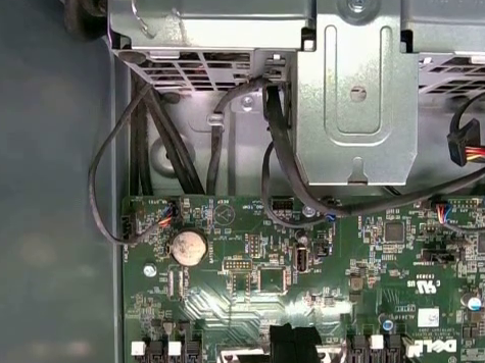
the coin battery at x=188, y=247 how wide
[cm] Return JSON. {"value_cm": 2.1}
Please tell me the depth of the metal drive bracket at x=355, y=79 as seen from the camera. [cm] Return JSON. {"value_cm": 15.8}
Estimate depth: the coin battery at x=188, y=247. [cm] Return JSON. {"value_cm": 23.4}
